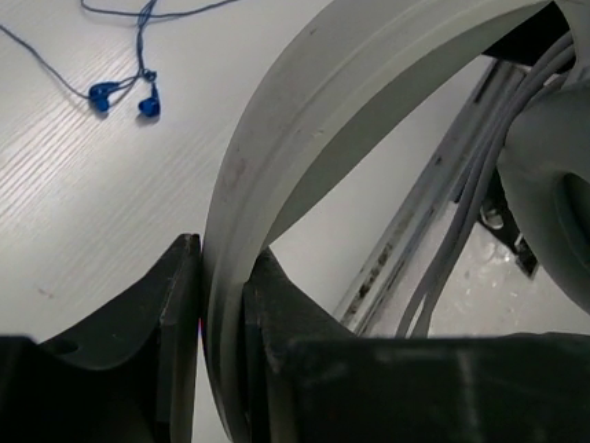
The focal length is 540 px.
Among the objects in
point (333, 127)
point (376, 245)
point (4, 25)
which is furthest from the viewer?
point (376, 245)

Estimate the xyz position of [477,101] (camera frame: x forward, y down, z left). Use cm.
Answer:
(57.7, -12.7, -19.1)

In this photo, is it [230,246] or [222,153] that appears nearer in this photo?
[230,246]

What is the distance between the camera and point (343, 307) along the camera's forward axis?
46.2 centimetres

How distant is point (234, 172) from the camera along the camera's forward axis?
0.384 feet

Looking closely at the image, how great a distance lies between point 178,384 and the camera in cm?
9.1

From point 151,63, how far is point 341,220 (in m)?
0.215

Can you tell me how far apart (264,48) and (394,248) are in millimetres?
219

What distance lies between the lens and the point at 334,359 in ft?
0.112

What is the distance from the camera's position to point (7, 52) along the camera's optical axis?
15.79 inches

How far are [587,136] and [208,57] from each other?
1.197ft

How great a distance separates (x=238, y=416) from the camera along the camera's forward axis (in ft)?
0.384

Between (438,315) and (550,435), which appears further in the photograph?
(438,315)

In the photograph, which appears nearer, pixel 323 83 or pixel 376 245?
pixel 323 83

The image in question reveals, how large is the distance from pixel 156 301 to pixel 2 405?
0.197 feet

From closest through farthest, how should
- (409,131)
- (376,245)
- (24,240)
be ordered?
(24,240)
(376,245)
(409,131)

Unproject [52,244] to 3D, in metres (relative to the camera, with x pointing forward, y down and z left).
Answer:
(0.383, 0.017, 0.179)

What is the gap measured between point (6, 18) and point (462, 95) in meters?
0.445

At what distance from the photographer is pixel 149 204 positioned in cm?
41.9

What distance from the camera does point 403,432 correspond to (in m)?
0.032

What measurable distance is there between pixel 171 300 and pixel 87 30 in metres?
0.409

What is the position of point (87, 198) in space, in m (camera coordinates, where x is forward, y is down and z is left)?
(0.401, -0.017, 0.160)

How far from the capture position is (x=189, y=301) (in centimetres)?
10.9
